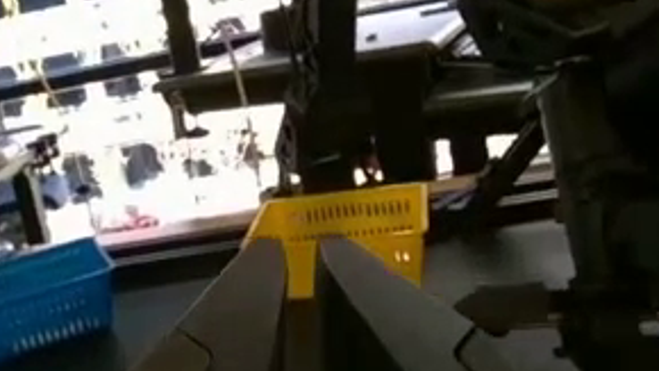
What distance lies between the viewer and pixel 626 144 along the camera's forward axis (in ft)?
1.197

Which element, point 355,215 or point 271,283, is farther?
point 355,215

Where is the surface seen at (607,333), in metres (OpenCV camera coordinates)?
(0.121, 0.065, 0.353)

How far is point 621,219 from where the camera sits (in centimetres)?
35.1

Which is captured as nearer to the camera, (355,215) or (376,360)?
(376,360)

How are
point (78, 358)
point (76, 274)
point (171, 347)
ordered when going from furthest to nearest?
point (76, 274) > point (78, 358) > point (171, 347)

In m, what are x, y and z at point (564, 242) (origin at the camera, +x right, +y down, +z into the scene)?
(0.196, 0.048, 0.671)

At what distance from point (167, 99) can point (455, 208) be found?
1.983ft

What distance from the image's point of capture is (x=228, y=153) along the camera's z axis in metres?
3.237

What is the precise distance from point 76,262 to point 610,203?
500 millimetres

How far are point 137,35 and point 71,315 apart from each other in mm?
2655

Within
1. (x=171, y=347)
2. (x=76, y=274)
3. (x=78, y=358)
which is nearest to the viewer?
(x=171, y=347)

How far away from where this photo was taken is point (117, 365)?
56.8 centimetres

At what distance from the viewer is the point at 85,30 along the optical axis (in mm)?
3064

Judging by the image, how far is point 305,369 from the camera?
0.530m

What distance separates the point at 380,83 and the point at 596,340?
2.344 feet

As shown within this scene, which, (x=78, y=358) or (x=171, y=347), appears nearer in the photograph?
(x=171, y=347)

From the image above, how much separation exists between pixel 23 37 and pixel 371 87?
249.6 centimetres

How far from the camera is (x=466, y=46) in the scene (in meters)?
1.180

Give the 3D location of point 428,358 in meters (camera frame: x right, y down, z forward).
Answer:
(0.009, 0.016, 0.070)

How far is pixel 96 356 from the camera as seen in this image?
0.589 metres

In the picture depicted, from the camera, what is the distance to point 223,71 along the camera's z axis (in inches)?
45.13

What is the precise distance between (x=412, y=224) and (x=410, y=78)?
406mm
